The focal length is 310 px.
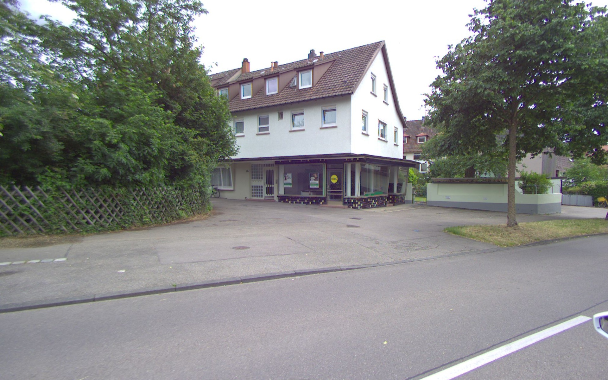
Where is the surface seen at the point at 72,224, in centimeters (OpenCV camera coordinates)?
(-601, 80, 801)

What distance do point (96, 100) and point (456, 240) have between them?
40.6 ft

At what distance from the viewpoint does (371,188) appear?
835 inches

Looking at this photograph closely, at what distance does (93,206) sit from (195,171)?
4.46m

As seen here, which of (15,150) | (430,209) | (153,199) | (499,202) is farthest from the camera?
(499,202)

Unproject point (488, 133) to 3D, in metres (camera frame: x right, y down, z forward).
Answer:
(7.37, -2.29, 12.59)

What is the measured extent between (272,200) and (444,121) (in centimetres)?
1125

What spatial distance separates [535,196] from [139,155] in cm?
2244

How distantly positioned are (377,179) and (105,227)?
17.4 m

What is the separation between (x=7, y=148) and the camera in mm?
7480

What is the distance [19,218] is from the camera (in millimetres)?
7396

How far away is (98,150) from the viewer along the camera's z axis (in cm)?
818

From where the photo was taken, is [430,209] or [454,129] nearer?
[454,129]

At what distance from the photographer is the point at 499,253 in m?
7.74

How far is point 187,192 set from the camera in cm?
1174

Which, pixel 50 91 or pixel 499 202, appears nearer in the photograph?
pixel 50 91

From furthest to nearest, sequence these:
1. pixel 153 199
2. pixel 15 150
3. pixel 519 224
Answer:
1. pixel 519 224
2. pixel 153 199
3. pixel 15 150

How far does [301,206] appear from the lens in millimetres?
16948

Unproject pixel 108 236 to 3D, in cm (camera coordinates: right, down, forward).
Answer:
(-482, 103, 760)

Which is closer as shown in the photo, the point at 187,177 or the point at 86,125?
the point at 86,125

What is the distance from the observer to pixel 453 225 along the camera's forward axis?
10.7 metres

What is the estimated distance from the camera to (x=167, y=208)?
10.6 m

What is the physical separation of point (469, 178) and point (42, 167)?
22956 mm
